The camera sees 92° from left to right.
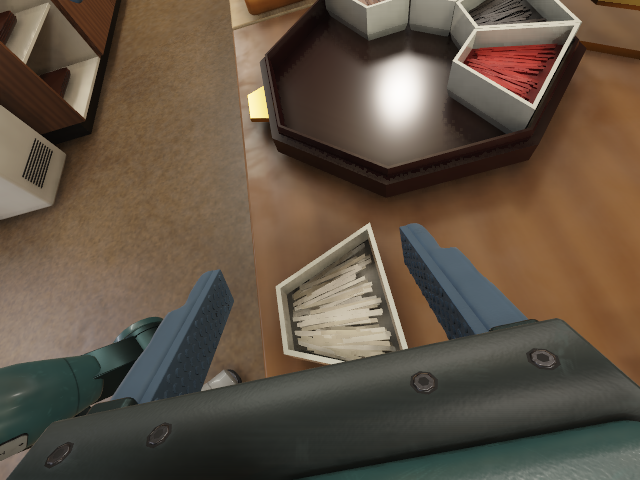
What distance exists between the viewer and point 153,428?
2.37 inches

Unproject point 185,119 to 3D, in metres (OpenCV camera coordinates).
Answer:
(-0.700, -0.627, 1.606)

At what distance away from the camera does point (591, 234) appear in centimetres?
21.9

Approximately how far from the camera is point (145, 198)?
1.411 meters

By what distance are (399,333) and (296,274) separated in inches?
2.96

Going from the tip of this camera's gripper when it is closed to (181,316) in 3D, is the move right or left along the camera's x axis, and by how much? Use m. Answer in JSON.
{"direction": "left", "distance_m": 0.049}

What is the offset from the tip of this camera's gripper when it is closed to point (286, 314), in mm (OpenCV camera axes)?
(-19, 37, 53)

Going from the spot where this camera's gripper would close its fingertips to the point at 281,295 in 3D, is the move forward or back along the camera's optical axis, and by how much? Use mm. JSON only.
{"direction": "forward", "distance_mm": 52}

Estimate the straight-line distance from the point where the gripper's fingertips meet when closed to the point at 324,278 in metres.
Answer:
0.066

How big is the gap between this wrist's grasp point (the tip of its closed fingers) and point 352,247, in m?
0.076

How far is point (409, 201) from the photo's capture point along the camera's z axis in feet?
0.839

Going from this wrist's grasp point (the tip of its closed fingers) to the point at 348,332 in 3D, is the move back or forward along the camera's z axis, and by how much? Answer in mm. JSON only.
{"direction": "forward", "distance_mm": 45}

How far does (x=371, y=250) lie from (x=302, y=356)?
87mm

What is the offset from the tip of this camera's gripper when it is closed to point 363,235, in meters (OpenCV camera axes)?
(0.034, -0.016, 0.066)

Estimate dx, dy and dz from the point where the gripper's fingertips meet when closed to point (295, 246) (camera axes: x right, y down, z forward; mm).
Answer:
(-17, -7, 104)

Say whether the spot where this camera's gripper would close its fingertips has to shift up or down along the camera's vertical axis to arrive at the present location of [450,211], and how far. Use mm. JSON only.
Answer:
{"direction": "up", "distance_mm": 35}

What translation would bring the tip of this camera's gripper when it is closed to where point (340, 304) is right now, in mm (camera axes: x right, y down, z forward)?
(17, 31, 56)

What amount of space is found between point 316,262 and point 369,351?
0.215ft

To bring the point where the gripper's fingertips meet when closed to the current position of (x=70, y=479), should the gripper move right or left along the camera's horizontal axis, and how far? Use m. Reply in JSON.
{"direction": "left", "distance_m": 0.041}

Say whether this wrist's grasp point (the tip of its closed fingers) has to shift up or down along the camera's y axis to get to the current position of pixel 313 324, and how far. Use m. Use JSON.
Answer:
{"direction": "down", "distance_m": 0.043}
